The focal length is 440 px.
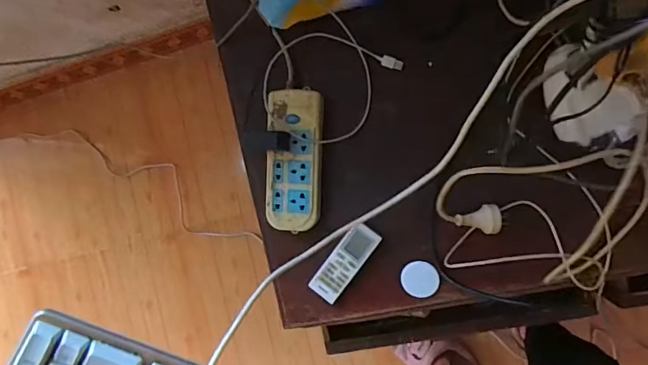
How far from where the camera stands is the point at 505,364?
42.11 inches

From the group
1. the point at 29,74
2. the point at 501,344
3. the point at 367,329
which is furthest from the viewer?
the point at 29,74

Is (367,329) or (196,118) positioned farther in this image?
(196,118)

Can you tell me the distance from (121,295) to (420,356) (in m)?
0.844

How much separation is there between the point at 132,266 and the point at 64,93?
543mm

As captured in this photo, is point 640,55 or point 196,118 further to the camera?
point 196,118

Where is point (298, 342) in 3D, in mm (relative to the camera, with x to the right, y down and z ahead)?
(-68, 430, 1193)

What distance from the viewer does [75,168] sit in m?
1.345

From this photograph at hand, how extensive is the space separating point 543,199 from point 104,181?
1173mm

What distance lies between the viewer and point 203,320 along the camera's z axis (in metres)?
1.216

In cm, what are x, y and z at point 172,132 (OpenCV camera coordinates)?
(-42.6, -14.0, 125.1)

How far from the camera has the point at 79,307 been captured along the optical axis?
137.8cm

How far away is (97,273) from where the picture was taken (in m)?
1.297

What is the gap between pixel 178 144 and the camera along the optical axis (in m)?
1.237

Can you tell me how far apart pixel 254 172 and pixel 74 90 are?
2.985 ft

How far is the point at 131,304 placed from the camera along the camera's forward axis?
4.106ft

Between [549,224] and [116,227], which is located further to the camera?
[116,227]

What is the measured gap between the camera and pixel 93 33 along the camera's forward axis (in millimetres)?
1049

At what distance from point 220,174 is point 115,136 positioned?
1.125 feet

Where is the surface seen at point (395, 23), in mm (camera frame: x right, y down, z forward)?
(100, -220, 617)

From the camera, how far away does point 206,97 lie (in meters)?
1.218

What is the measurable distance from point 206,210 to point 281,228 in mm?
651

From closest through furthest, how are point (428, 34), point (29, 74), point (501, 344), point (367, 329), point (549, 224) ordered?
1. point (549, 224)
2. point (428, 34)
3. point (367, 329)
4. point (501, 344)
5. point (29, 74)
